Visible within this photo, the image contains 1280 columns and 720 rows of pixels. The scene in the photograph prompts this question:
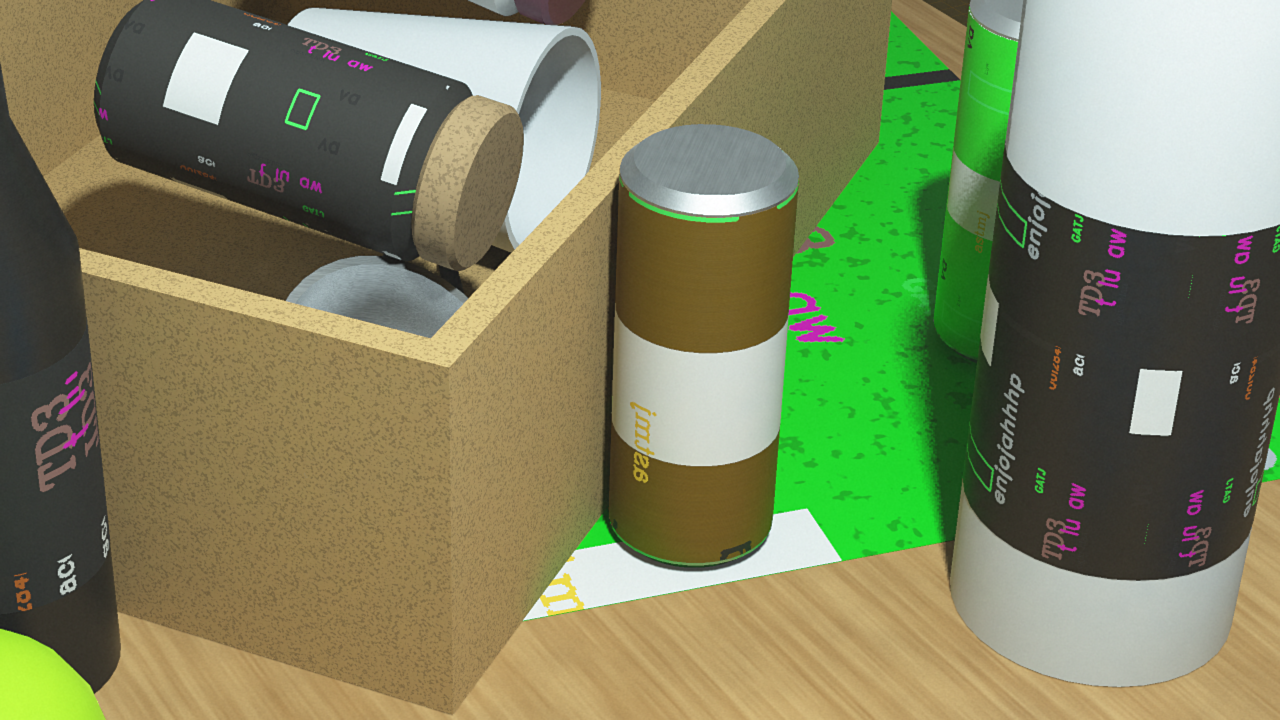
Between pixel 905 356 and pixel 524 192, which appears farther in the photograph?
pixel 524 192

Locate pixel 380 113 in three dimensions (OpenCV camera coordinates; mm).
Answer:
(-82, -78, 772)

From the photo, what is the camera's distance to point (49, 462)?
0.664 m

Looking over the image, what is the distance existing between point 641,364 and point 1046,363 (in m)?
0.125

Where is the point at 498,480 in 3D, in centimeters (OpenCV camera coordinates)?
(-4.1, 3.5, 70.1)

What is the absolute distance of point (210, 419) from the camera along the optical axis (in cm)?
69.1

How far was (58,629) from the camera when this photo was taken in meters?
0.692

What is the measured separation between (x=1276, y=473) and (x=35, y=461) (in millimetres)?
415

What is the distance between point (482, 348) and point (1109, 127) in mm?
177

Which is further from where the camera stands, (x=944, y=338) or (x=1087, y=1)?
(x=944, y=338)

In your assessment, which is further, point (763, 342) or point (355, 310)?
point (355, 310)

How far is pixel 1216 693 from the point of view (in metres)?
0.731

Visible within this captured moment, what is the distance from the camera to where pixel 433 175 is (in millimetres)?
767

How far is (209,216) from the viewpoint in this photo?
94.7cm

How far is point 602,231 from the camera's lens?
0.733m

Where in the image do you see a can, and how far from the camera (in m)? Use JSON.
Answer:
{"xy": [700, 342], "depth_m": 0.724}

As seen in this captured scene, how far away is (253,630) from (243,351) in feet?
0.325

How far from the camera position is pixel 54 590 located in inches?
26.95
